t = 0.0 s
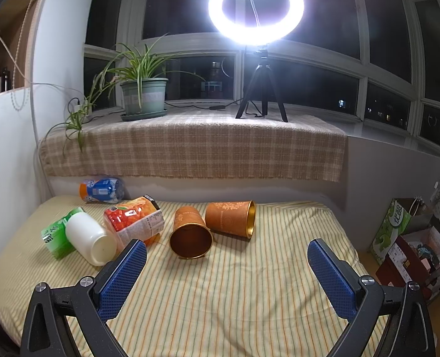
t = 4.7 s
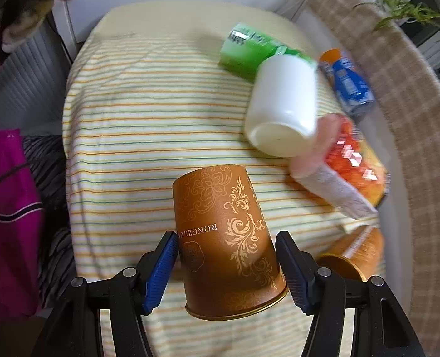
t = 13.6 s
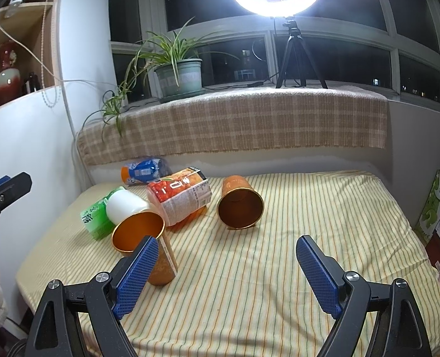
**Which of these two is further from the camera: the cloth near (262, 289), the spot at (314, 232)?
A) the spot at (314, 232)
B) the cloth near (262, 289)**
A

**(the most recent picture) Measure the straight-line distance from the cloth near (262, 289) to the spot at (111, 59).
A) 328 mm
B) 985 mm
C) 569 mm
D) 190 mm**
B

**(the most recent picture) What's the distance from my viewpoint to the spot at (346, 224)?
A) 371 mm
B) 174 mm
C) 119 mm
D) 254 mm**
D

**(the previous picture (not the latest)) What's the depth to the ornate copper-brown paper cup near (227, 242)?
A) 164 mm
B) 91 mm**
B

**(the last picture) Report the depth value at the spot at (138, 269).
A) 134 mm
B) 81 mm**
B

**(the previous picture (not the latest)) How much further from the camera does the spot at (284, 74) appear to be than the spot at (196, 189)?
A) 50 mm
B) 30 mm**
A

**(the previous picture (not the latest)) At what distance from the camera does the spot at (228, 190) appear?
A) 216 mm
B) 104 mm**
B

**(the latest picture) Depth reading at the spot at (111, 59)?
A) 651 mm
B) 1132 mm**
A

